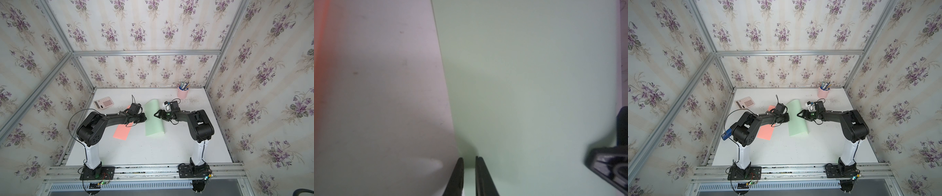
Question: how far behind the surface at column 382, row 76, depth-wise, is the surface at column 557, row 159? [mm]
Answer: 45 mm farther.

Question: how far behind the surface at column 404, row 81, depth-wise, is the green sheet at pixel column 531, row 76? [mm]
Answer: 28 mm farther.

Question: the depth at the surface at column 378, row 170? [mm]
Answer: I'd say 71 mm.

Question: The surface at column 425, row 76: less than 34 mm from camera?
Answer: No.

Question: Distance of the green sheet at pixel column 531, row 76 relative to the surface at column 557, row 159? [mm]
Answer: Estimated: 84 mm.

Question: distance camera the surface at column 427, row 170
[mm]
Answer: About 85 mm from the camera.

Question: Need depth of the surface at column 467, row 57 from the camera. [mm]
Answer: 92 mm, roughly.

